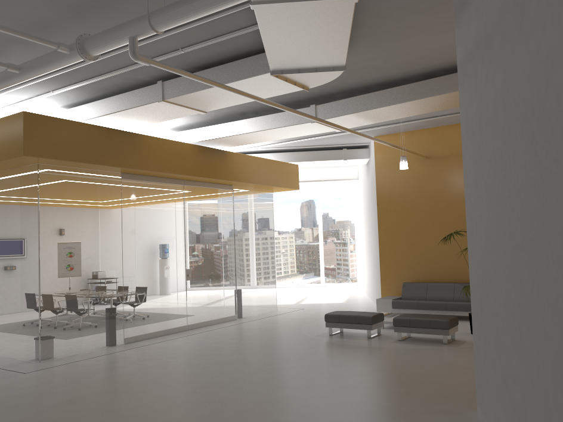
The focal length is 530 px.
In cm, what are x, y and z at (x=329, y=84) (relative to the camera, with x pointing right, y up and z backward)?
(82, 217, -909)

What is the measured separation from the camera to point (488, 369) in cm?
504

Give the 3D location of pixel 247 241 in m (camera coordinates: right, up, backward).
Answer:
(-0.86, -0.76, -13.41)

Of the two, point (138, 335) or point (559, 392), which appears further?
point (138, 335)

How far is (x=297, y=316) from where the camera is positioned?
1298 cm

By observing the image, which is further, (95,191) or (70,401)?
(95,191)

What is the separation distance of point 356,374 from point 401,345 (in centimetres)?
211

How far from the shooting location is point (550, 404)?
371 centimetres

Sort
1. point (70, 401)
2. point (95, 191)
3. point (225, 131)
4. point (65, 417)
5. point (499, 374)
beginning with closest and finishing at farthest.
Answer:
point (499, 374)
point (65, 417)
point (70, 401)
point (95, 191)
point (225, 131)

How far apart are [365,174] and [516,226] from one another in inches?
479

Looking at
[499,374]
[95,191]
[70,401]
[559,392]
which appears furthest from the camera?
[95,191]

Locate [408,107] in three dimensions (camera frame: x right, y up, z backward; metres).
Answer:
(2.18, 1.77, -9.10)

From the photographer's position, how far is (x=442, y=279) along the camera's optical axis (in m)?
12.7

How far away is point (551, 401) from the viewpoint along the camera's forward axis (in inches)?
145

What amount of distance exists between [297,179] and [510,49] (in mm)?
10595

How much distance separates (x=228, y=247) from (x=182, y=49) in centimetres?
638

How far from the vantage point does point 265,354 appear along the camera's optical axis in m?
8.66

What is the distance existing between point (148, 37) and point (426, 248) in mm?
8673

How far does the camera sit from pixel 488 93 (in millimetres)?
4726

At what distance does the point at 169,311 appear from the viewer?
1104 centimetres

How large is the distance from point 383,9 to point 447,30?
1.20 m

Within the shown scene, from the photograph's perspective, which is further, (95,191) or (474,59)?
(95,191)

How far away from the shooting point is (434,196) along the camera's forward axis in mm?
12855
